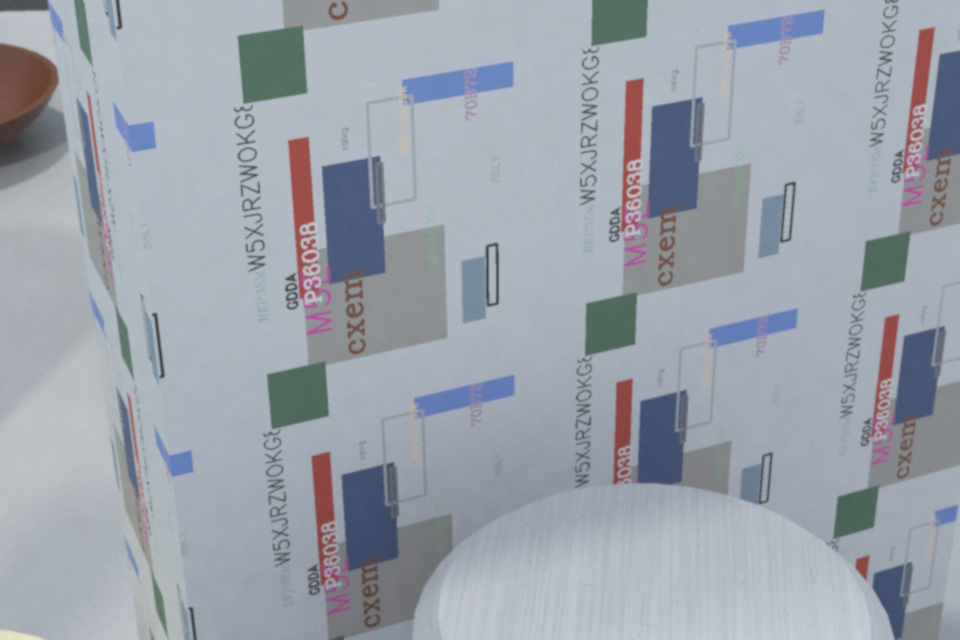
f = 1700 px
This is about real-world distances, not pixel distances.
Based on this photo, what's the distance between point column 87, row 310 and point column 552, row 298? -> ~30.6 centimetres
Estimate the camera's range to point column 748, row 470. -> ~34.4 centimetres
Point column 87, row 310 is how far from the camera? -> ~57.4 centimetres
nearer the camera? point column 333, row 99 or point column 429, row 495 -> Point column 333, row 99
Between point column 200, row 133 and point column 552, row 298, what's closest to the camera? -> Point column 200, row 133
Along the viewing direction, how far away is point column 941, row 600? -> ~38.7 centimetres
